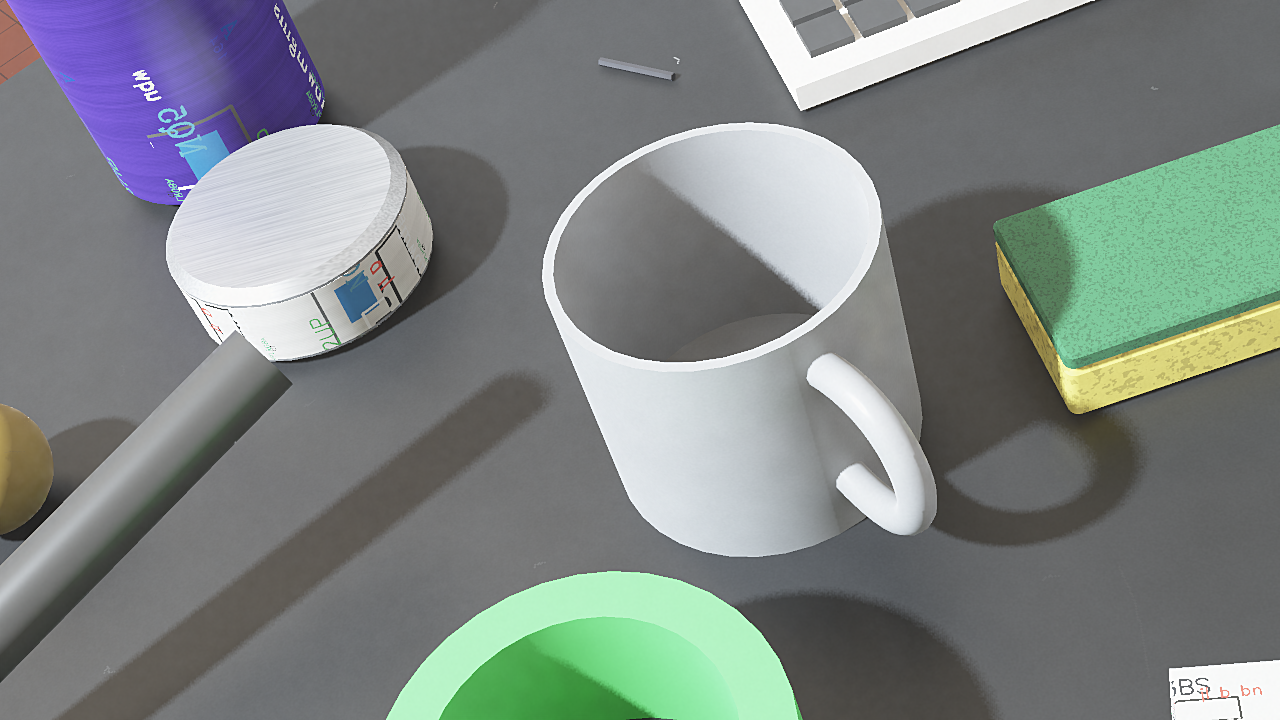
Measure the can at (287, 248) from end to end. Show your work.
True size: about 8.2 cm
Edges: (186, 296), (415, 189)
Size in the image = sqrt((415 - 186)^2 + (296 - 189)^2) = 253 px
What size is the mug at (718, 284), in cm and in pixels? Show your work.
True size: about 11.9 cm
Edges: (687, 131), (775, 554)
Size in the image = sqrt((775 - 687)^2 + (554 - 131)^2) = 432 px
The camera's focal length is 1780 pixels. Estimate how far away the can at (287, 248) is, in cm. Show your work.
Depth = focal length * true size / size in the image = 1780 * 8.2 / 253 = 57.7 cm
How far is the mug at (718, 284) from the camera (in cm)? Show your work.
Depth = focal length * true size / size in the image = 1780 * 11.9 / 432 = 49.0 cm
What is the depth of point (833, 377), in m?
0.432
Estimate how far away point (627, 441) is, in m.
0.471
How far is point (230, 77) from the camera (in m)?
0.619
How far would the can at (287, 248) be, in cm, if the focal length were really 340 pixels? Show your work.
Depth = focal length * true size / size in the image = 340 * 8.2 / 253 = 11.0 cm
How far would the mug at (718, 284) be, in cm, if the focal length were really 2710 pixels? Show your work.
Depth = focal length * true size / size in the image = 2710 * 11.9 / 432 = 74.7 cm
